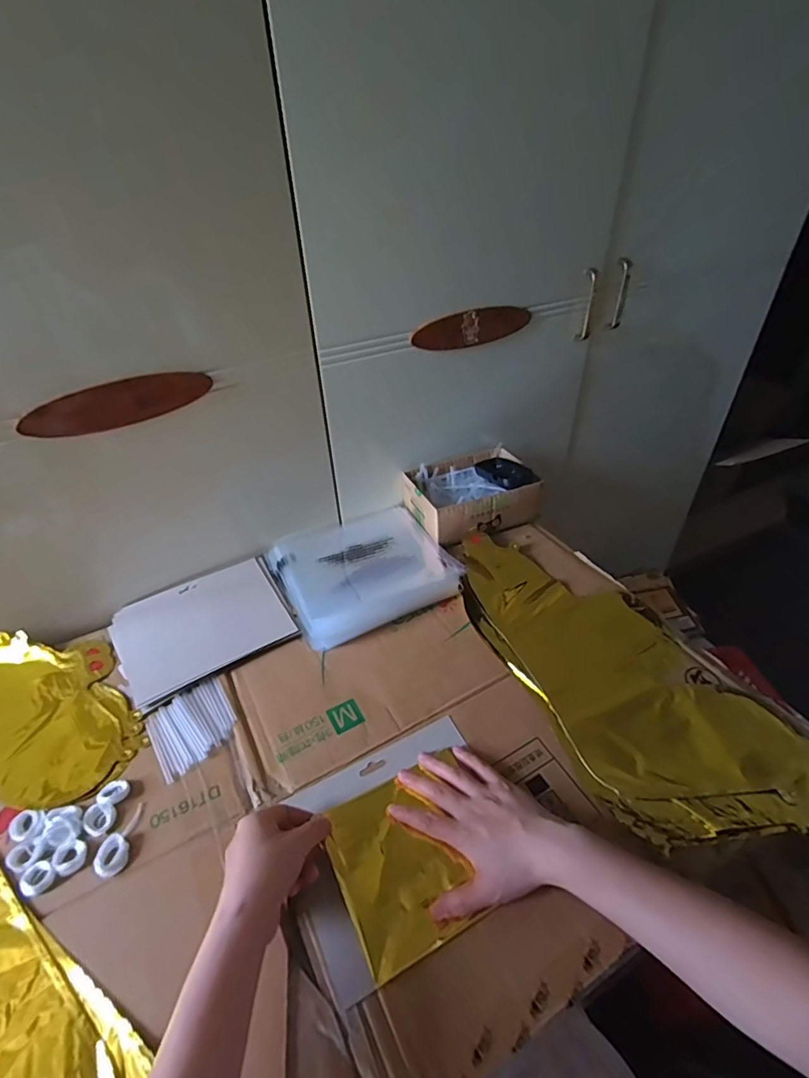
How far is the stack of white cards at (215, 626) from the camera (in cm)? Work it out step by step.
Endpoints: (119, 669), (278, 590)
True span ≈ 22.8 cm
Span in pixels = √((278 − 119)² + (669 − 590)²) = 178 px
Focal length ≈ 510 px
Distance from the camera = focal length × true span / span in pixels = 510 × 22.8 / 178 = 65.3 cm
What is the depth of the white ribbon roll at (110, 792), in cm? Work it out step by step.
Endpoints: (99, 803), (127, 781)
True span ≈ 3.5 cm
Span in pixels = √((127 − 99)² + (803 − 781)²) = 36 px
Distance from the camera = focal length × true span / span in pixels = 510 × 3.5 / 36 = 49.6 cm
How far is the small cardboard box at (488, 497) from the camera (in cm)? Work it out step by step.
Endpoints: (409, 513), (540, 478)
True span ≈ 21.8 cm
Span in pixels = √((540 − 409)² + (513 − 478)²) = 136 px
Distance from the camera = focal length × true span / span in pixels = 510 × 21.8 / 136 = 81.8 cm
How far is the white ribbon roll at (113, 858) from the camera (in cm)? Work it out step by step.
Endpoints: (112, 833), (111, 878)
True span ≈ 3.9 cm
Span in pixels = √((112 − 111)² + (878 − 833)²) = 45 px
Distance from the camera = focal length × true span / span in pixels = 510 × 3.9 / 45 = 44.2 cm
